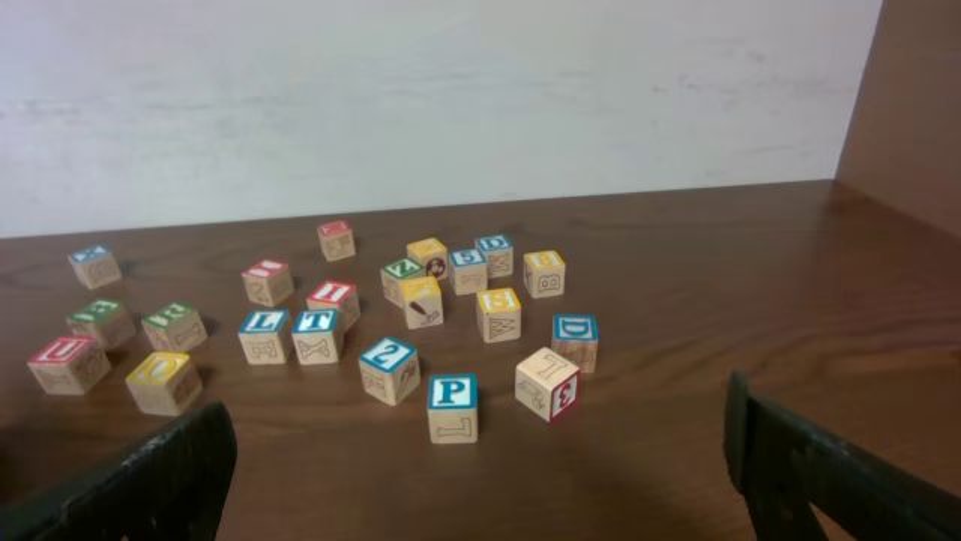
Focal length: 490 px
Prompt: Relative to the pale wooden cube at pixel (165, 385), is the yellow-faced cube at pixel (499, 302) on the left or the right in the image?
Response: Right

Prompt: Is the yellow-faced cube at pixel (499, 302) skinnier than 14 millimetres? True or false?
Response: False

Prompt: On screen, is the yellow-faced cube at pixel (499, 302) positioned down or up compared with the pale wooden cube at pixel (165, 385)?
Response: Up

